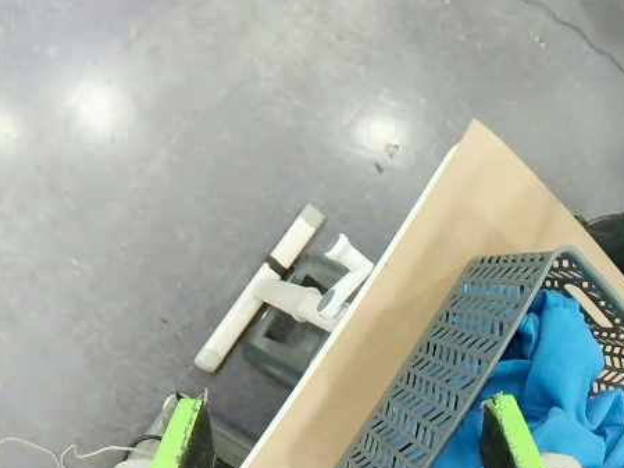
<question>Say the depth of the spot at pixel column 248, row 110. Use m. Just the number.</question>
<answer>1.29</answer>
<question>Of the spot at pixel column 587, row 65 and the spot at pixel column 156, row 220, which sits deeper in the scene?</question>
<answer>spot at pixel column 587, row 65</answer>
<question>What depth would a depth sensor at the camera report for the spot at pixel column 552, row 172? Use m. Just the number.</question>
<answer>1.60</answer>
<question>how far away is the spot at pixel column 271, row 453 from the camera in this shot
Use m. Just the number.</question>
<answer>0.44</answer>
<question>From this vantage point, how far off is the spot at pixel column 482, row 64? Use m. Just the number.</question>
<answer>1.51</answer>
